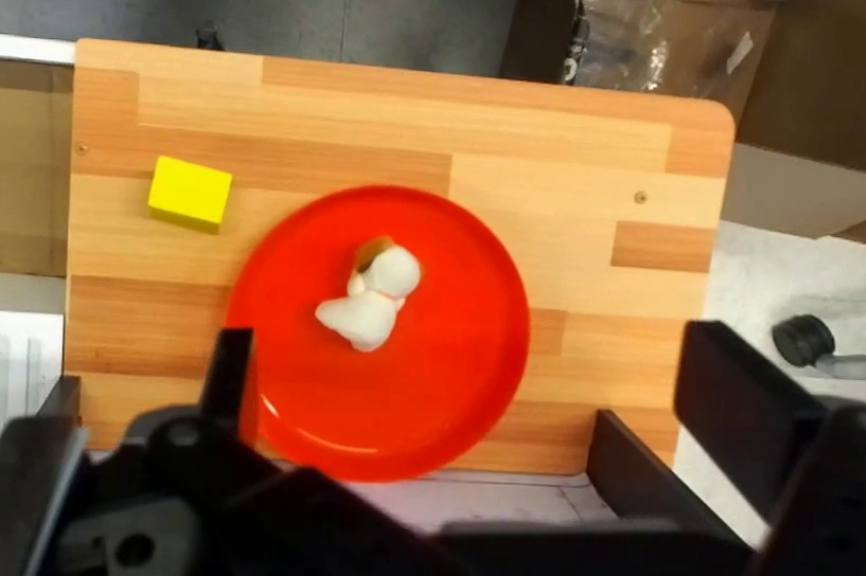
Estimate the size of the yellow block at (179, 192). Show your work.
Actual span ≈ 4.3 cm
Opposite edges: (150, 184), (226, 205)
Span in pixels = sqrt((226 - 150)^2 + (205 - 184)^2) = 79 px
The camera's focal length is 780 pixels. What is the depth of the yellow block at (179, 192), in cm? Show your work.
Distance from the camera = focal length * actual span / span in pixels = 780 * 4.3 / 79 = 42.5 cm
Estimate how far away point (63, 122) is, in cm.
52.7
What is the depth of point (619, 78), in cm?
99.9
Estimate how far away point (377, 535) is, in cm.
8.7
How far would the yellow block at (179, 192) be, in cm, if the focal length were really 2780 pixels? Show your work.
Distance from the camera = focal length * actual span / span in pixels = 2780 * 4.3 / 79 = 151.3 cm
